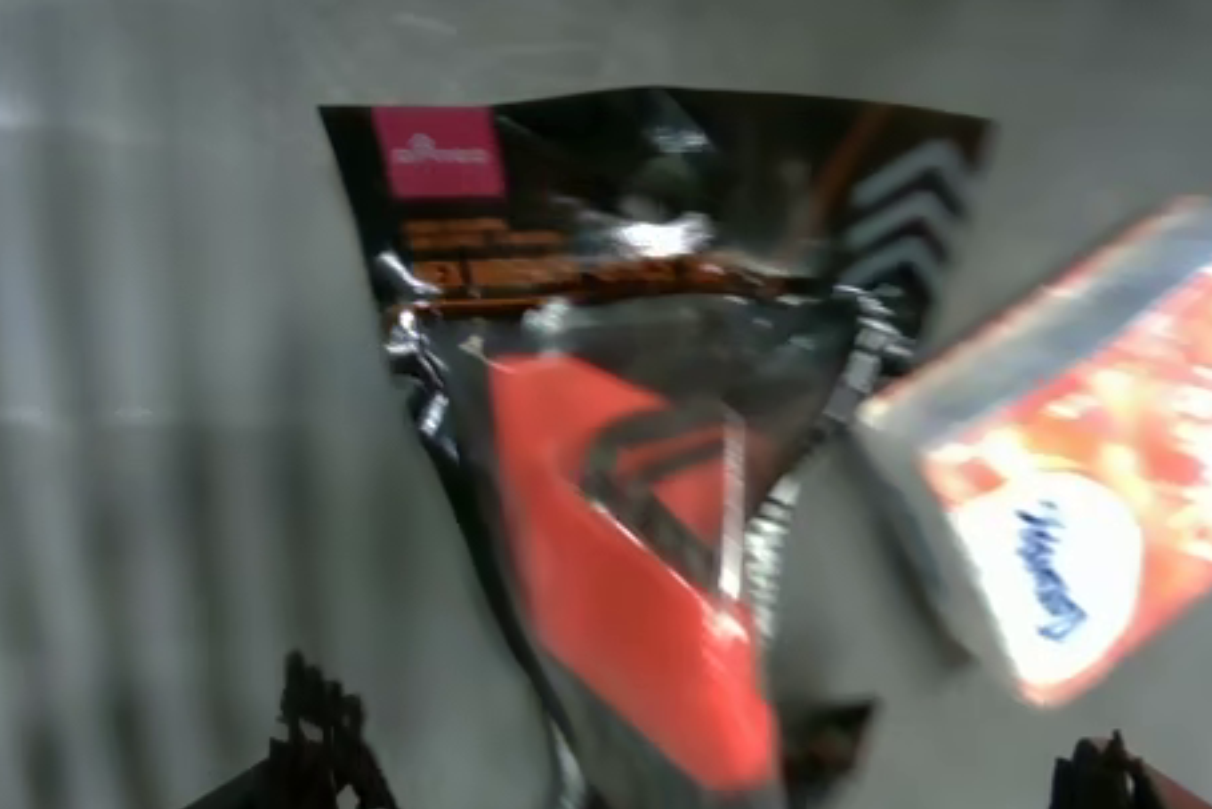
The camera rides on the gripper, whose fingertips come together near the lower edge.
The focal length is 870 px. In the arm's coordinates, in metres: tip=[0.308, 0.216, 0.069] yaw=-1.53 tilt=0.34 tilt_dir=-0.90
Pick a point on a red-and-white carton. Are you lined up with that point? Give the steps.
Red-and-white carton: pixel (1130, 455)
Where the gripper would land: (609, 599)
Error right in the picture ≈ 0.074 m
Error up in the picture ≈ 0.028 m
Picture right, in the arm's axes = (cos(yaw), sin(yaw)) = (cos(-1.53), sin(-1.53)) = (0.041, -0.999)
Picture up, in the arm's axes = (-sin(yaw), cos(yaw)) = (0.999, 0.041)
Move = error right × picture right + error up × picture up = 0.074 × (0.041, -0.999) + 0.028 × (0.999, 0.041) = (0.031, -0.073) m
Goal = tip + move = (0.308, 0.216) + (0.031, -0.073) = (0.339, 0.143) m
Distance to move = √(0.031² + (-0.073)²) = 0.079 m
Lined up (within 0.02 m)? 0.079 ≥ 0.02, so no
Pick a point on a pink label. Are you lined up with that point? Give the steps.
Pink label: pixel (439, 153)
Where the gripper would land: (609, 599)
Error right in the picture ≈ -0.023 m
Error up in the picture ≈ 0.070 m
Picture right, in the arm's axes = (cos(yaw), sin(yaw)) = (cos(-1.53), sin(-1.53)) = (0.041, -0.999)
Picture up, in the arm's axes = (-sin(yaw), cos(yaw)) = (0.999, 0.041)
Move = error right × picture right + error up × picture up = -0.023 × (0.041, -0.999) + 0.070 × (0.999, 0.041) = (0.069, 0.026) m
Goal = tip + move = (0.308, 0.216) + (0.069, 0.026) = (0.377, 0.242) m
Distance to move = √(0.069² + 0.026²) = 0.074 m
Lined up (within 0.02 m)? 0.074 ≥ 0.02, so no
